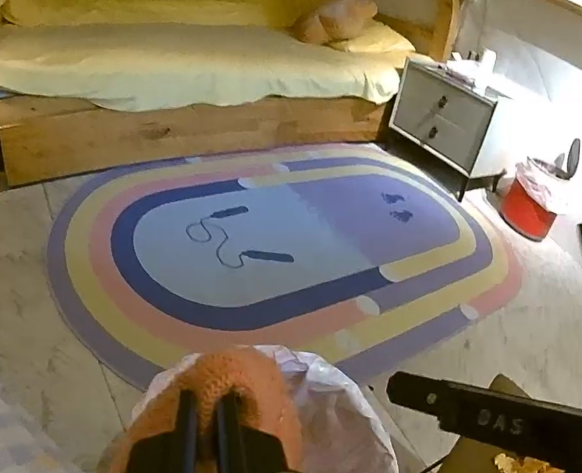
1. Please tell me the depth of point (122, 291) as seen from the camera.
0.85 meters
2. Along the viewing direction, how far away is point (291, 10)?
2.31 meters
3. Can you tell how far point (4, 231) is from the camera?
0.92 meters
